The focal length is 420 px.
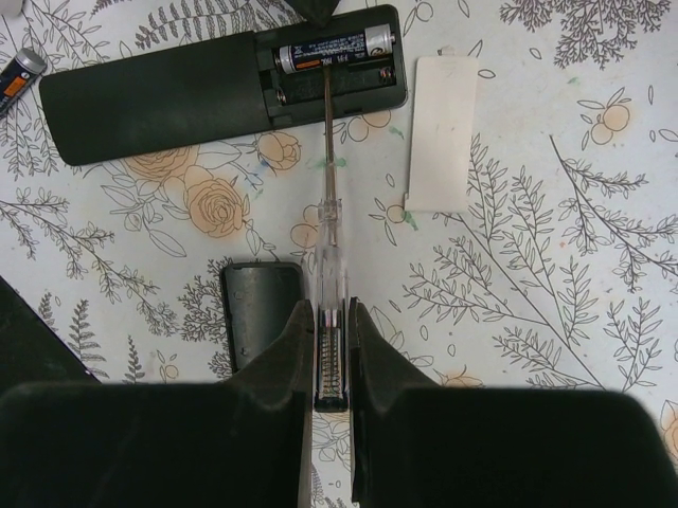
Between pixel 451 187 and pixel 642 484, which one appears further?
pixel 451 187

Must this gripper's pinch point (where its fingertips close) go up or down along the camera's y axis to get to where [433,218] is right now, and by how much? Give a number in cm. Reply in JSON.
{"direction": "up", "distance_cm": 3.6}

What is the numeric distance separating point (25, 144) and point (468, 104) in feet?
0.653

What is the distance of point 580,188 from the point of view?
170mm

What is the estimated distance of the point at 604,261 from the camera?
176 mm

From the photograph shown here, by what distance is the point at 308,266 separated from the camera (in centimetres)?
19.1

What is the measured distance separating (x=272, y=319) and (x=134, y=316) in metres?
0.074

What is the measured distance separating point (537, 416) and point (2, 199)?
24.8 cm

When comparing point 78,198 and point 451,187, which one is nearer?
point 451,187

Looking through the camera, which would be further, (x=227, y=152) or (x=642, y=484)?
(x=227, y=152)

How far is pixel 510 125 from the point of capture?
167mm

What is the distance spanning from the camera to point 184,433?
0.032 m

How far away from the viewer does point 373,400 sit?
64mm

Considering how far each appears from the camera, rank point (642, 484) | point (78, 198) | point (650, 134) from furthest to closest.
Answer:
1. point (78, 198)
2. point (650, 134)
3. point (642, 484)

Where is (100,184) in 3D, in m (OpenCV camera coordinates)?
(-0.112, -0.035, 0.192)

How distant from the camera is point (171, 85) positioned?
0.543ft

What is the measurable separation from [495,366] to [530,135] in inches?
4.09

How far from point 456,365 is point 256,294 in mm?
99

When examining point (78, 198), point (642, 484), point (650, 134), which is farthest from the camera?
point (78, 198)

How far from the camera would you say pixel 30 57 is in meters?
0.175

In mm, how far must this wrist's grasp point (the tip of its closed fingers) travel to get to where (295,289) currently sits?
44

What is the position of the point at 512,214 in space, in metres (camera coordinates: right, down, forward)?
(0.073, -0.019, 0.176)

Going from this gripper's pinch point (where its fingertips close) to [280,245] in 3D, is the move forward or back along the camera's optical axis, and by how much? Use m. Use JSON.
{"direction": "forward", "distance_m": 0.041}

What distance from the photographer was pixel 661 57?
0.510ft

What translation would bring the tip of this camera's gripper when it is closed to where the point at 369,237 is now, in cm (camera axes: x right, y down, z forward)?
(1.5, -2.8, 3.6)

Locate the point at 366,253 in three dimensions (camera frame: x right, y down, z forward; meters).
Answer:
(0.012, -0.002, 0.187)

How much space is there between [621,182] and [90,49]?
23.0 cm
